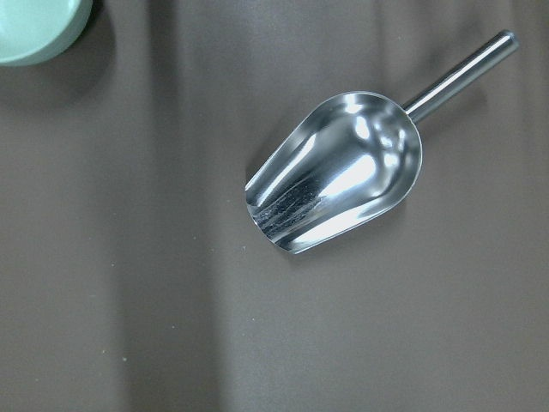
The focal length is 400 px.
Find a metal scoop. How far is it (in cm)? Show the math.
Position in the image: (347, 165)
Edges: (348, 93), (420, 165)
Size in pixels = √((420 − 348)² + (165 − 93)²) = 102 px
True size ≈ 7.9 cm
Distance = focal length × true size ÷ size in pixels = 400 × 7.9 ÷ 102 = 31.0 cm
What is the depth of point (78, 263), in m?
0.35
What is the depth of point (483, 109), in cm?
34.6
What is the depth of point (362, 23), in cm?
34.5
